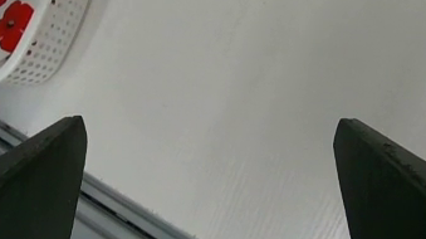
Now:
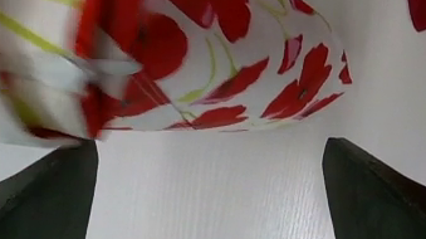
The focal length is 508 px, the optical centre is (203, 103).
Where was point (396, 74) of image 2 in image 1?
out of view
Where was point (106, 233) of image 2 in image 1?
[210, 199]
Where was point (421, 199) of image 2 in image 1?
on the gripper
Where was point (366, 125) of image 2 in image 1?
out of view
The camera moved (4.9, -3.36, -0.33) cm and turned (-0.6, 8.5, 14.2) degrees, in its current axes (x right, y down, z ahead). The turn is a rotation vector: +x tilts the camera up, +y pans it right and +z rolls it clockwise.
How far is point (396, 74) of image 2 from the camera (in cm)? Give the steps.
Same point in image 1: out of view, so can't triangulate
Estimated depth: about 41.3 cm
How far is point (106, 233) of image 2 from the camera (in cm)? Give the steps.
Same point in image 1: (210, 199)
Lens distortion: small
Without the rotation = (210, 199) rotated by (0.6, -8.5, -14.2) degrees = (158, 199)
Disparity in x = 158 - 106 = 52 px
Pixels from centre = 158 - 203 = -45 px
Depth = (focal length * move right - pixels from centre * move ahead) / disparity = (508 * 4.9 - (-45) * (-0.33)) / 52 = (2489.2 - 14.85) / 52 = 2474.35 / 52 = 47.6 cm
